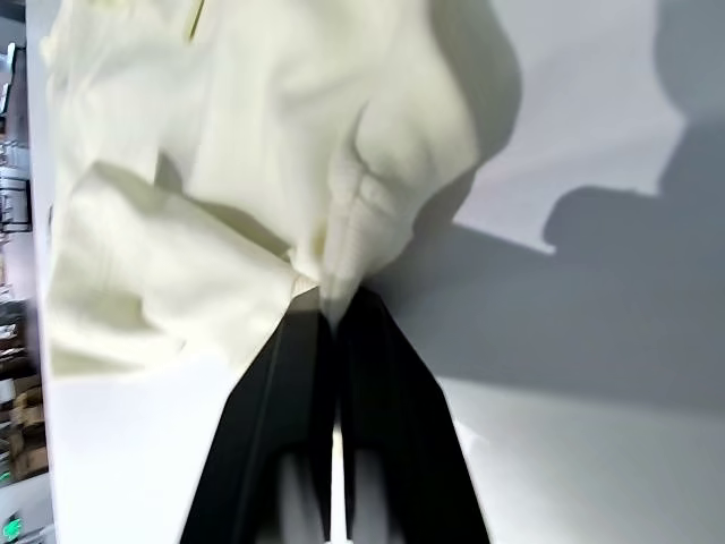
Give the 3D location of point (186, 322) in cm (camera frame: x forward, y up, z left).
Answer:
(13.8, -1.4, 7.0)

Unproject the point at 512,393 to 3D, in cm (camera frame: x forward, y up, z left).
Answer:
(7.9, -2.5, -3.5)

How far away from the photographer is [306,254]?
88 mm

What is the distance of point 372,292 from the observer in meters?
0.071

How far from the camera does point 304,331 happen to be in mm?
68

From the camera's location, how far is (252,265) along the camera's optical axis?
0.110 m

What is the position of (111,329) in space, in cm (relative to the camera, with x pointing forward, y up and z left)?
(18.5, -2.3, 13.5)

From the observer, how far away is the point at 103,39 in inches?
8.14

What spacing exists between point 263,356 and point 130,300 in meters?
0.149

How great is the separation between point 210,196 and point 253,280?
0.047m

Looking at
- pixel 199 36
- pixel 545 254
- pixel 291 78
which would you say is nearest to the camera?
pixel 545 254

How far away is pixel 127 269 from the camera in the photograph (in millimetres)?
166

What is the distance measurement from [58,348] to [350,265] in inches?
9.24

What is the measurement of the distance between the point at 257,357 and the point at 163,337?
0.403ft

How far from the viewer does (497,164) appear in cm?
7.5

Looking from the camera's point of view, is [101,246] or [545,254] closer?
[545,254]

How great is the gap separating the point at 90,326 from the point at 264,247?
14.6 cm

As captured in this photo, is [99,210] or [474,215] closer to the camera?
[474,215]

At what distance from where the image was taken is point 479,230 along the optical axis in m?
0.079

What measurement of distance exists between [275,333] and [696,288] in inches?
3.24

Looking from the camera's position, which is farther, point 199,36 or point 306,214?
point 199,36

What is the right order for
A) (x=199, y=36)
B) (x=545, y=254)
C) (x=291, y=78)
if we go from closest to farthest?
(x=545, y=254), (x=291, y=78), (x=199, y=36)

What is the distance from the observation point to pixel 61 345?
208mm
